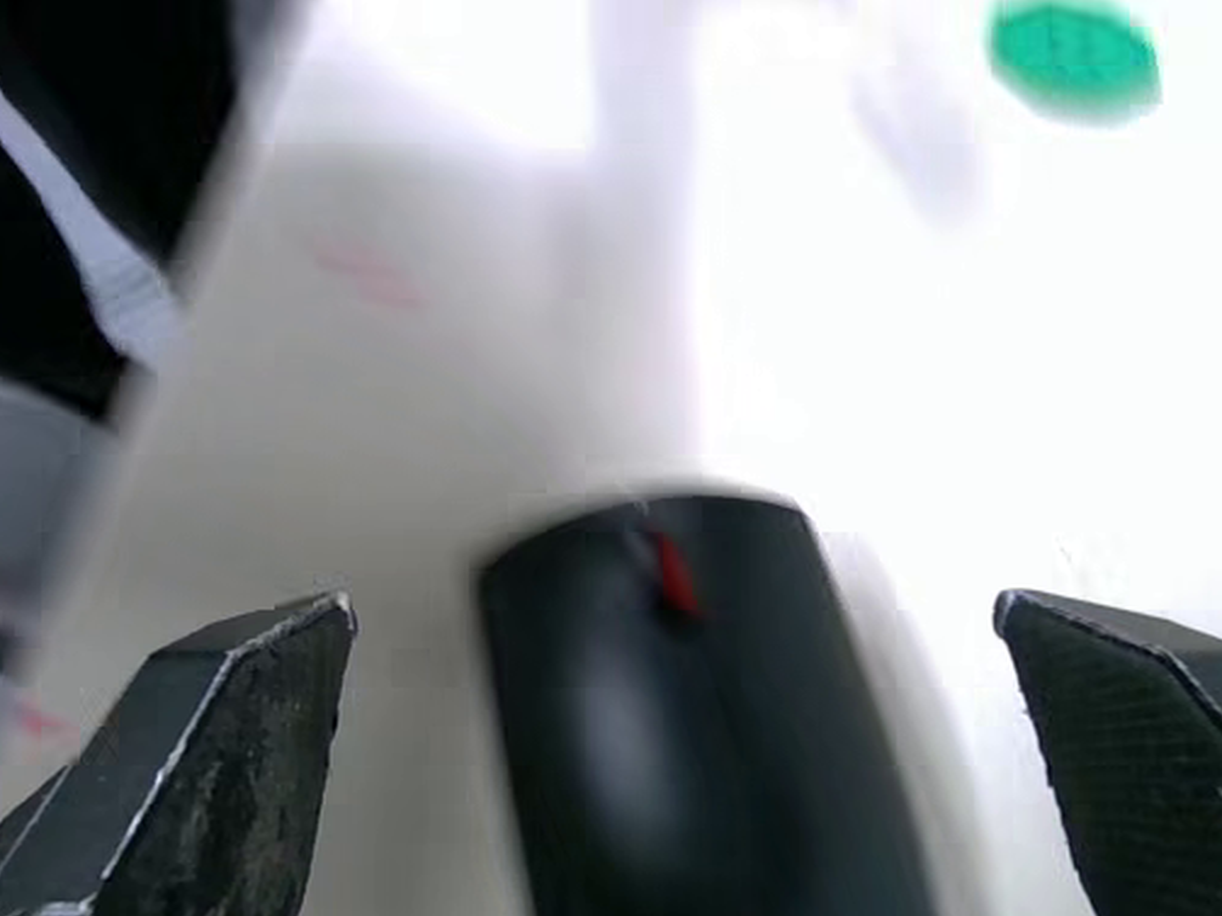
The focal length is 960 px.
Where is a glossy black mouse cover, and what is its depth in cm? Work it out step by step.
Pixel: (696, 703)
Endpoints: (526, 859), (907, 808)
Apparent size = √((907 - 526)² + (859 - 808)²) = 384 px
Real size ≈ 5.8 cm
Depth = focal length × real size / apparent size = 960 × 5.8 / 384 = 14.5 cm
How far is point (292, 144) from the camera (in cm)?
23.6
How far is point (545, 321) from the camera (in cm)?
21.1
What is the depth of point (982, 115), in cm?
24.8
